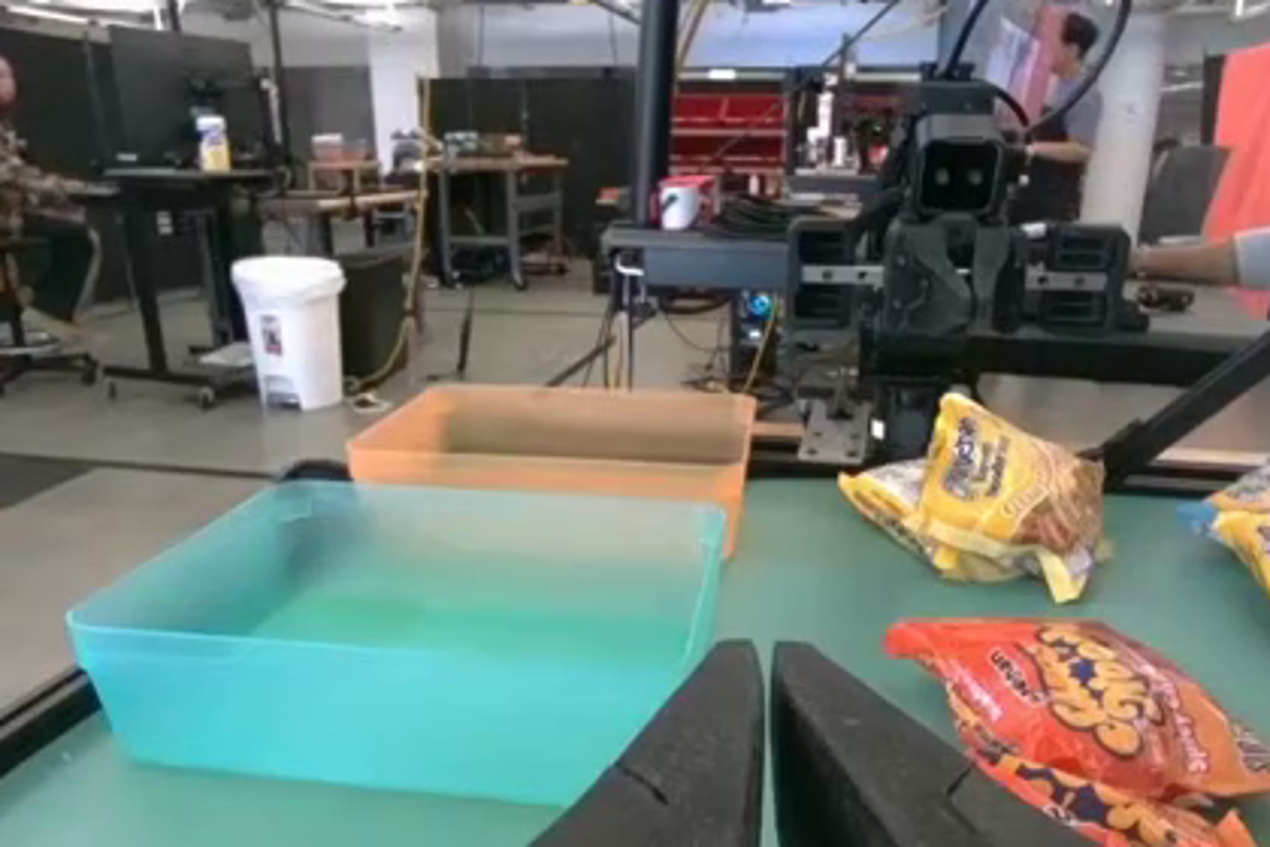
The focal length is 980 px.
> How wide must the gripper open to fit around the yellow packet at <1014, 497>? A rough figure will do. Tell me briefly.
Looks like 4 inches.
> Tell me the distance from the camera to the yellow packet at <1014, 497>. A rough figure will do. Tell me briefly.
Approximately 22 inches.
